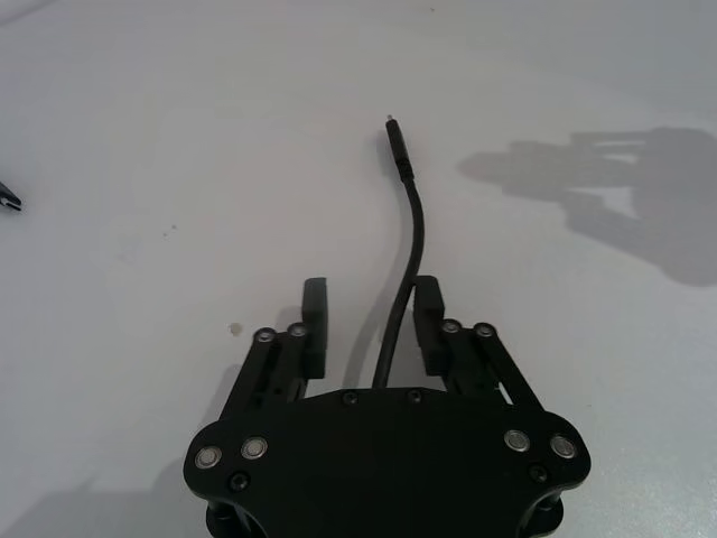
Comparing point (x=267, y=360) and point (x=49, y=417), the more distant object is point (x=49, y=417).
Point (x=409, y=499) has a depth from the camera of 8.9 centimeters.
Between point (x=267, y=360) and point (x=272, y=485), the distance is 5.3 centimeters.
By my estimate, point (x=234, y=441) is 10.0 centimeters from the camera.
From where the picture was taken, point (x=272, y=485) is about 9.2 centimeters away.
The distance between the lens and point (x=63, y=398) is 18.6 centimeters.
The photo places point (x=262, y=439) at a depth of 10.0 centimeters.
